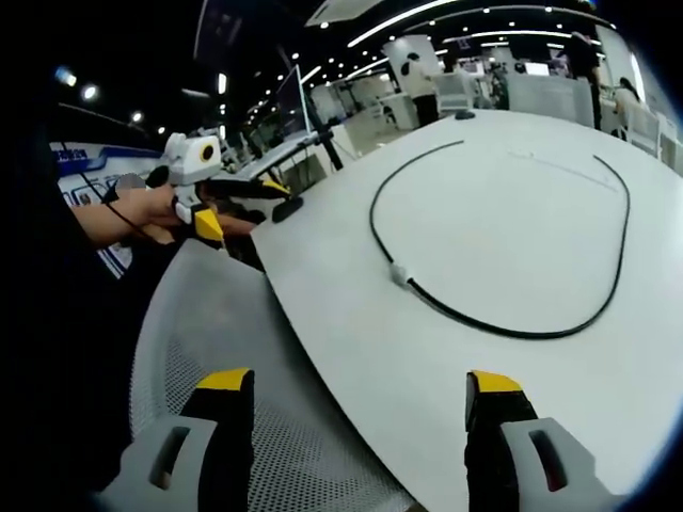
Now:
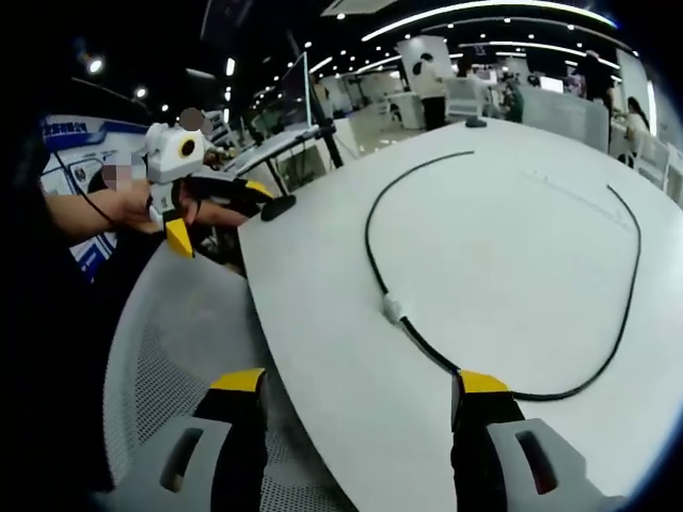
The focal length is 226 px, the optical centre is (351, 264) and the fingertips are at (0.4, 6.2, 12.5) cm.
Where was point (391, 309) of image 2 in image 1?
[398, 274]
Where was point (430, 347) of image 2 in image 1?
[437, 301]
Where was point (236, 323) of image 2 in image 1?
[258, 314]
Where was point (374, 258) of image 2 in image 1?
[380, 240]
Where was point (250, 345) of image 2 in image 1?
[274, 331]
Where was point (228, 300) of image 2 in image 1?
[249, 294]
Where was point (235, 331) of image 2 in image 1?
[258, 321]
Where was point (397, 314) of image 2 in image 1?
[404, 277]
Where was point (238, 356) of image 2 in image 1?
[262, 343]
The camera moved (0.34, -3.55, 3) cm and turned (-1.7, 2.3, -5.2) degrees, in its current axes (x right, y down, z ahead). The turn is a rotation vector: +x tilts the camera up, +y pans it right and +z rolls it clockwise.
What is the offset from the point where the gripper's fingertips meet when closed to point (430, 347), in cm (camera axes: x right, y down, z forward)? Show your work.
In image 1: (437, 301)
Lens distortion: too large to triangulate
Depth by eye ~ 19.2 cm
Right of the camera ~ 7.4 cm
Down from the camera ~ 7.7 cm
Offset = (right, down, depth) - fingertips = (7.4, 7.7, 19.2) - (0.4, 6.2, 12.5) = (7.0, 1.5, 6.7) cm
Would closing now pinch that exact spot? no
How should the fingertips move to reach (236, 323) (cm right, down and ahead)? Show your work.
In image 1: (258, 314)
Lens distortion: too large to triangulate
Depth by eye ~ 28.7 cm
Right of the camera ~ -16.5 cm
Down from the camera ~ 8.4 cm
Offset = (right, down, depth) - fingertips = (-16.5, 8.4, 28.7) - (0.4, 6.2, 12.5) = (-16.9, 2.2, 16.2) cm
Would closing now pinch that exact spot? no
